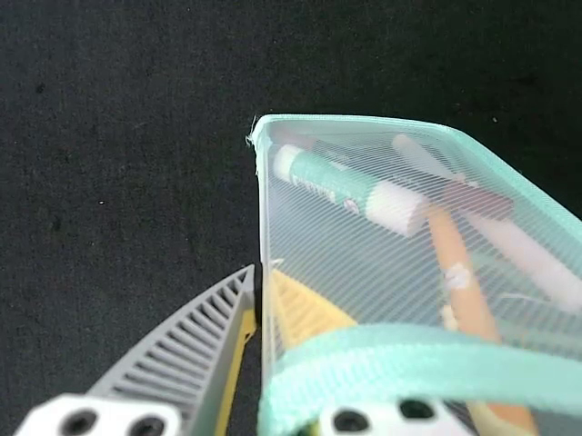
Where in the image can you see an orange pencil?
[455, 273]

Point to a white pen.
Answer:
[527, 250]

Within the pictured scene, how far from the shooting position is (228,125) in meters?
0.22

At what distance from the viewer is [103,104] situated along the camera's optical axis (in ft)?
0.73

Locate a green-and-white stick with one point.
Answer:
[341, 186]

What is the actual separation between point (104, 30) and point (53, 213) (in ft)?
0.34

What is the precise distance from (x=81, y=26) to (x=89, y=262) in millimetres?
129

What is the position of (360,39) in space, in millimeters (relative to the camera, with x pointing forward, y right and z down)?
(212, 40, -88)

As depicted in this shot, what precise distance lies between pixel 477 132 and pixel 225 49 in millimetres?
141

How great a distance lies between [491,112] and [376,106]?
0.198 ft

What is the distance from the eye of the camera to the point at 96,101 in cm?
22.1

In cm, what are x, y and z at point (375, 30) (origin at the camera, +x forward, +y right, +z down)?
(21.1, 4.8, -9.3)

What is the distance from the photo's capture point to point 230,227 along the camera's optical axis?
0.778 ft

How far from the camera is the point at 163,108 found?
0.728 feet

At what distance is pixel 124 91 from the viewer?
0.722 feet

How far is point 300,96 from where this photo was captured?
219mm

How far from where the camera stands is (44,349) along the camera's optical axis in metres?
0.26

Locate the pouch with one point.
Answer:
(382, 263)
